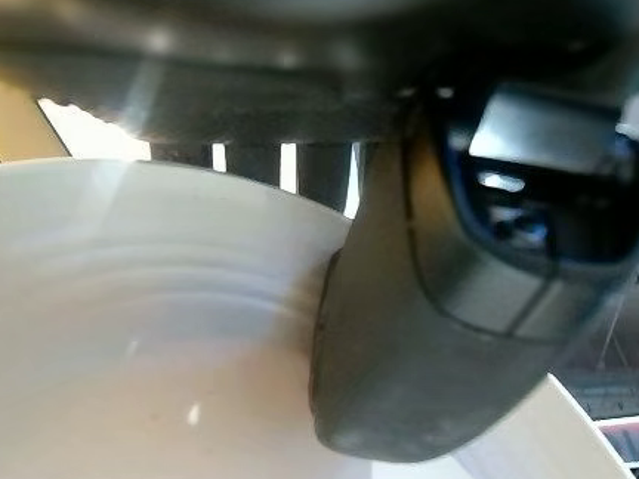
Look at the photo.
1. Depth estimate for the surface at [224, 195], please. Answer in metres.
Approximately 0.080 m.
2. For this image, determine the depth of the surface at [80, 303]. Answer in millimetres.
Roughly 87 mm from the viewpoint.
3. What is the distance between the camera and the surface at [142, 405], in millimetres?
97 mm or so.
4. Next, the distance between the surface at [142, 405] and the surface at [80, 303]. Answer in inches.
~1.1 in
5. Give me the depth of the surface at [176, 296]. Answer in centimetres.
Close to 9.0 cm.
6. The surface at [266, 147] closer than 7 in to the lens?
Yes
